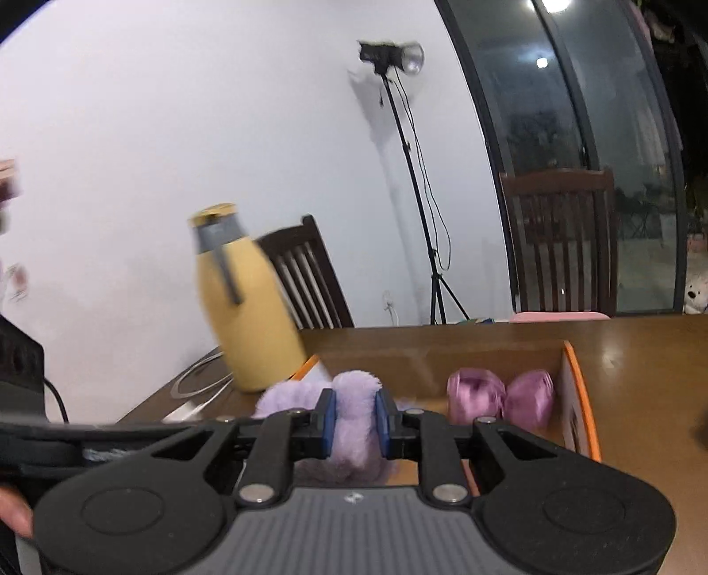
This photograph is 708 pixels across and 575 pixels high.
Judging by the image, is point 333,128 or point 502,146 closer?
point 333,128

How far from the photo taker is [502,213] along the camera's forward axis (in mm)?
1608

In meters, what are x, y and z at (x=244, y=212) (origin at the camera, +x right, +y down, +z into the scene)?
(-0.335, -0.322, 0.917)

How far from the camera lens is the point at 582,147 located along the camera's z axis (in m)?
1.270

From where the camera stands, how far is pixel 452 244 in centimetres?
177.8

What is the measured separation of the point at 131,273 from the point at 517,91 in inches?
75.96

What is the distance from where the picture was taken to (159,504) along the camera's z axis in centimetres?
4.6

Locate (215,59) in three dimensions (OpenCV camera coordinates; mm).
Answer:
(-459, -853, 748)

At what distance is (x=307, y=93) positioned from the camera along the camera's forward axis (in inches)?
46.11

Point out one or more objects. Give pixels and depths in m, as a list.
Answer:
- shiny pink satin scrunchie (500,398): 0.314 m

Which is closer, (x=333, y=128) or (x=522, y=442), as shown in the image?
(x=522, y=442)

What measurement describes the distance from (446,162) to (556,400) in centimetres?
160.3

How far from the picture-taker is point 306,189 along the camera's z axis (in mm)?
1172

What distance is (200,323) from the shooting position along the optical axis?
783 mm

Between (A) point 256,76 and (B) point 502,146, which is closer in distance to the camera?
(A) point 256,76

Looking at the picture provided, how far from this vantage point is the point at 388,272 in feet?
5.690

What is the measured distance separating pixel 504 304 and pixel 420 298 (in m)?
0.527

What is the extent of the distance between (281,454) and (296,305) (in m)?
0.995
